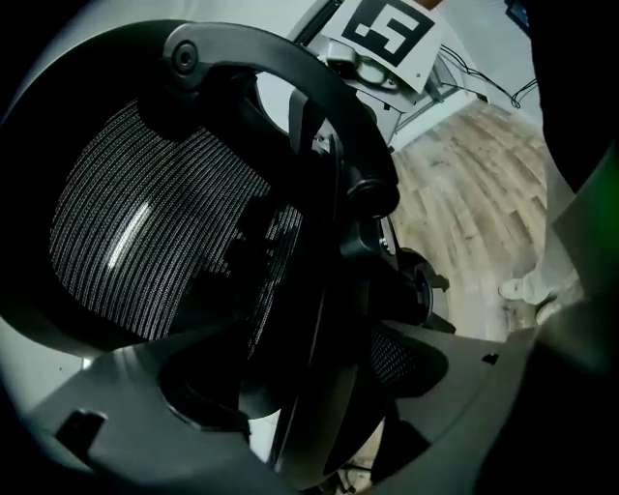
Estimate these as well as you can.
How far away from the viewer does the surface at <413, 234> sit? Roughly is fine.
1.04 meters.
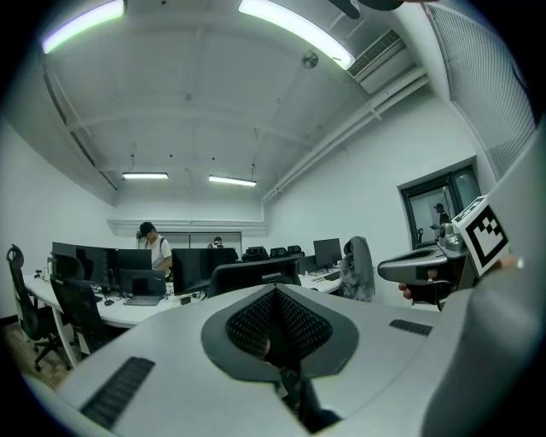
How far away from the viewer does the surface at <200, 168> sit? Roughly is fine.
3.11 meters.
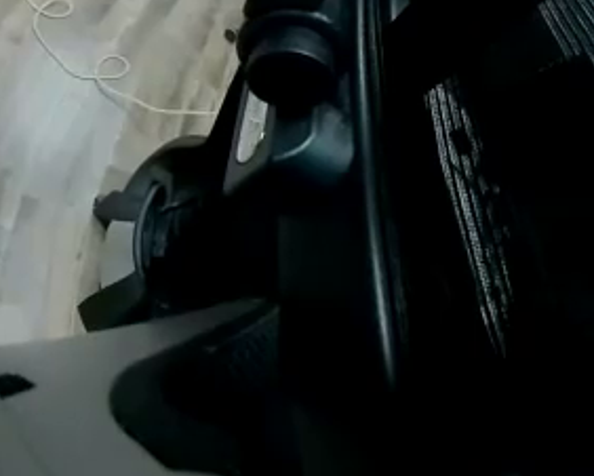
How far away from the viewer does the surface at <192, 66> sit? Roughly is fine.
1.22 meters.
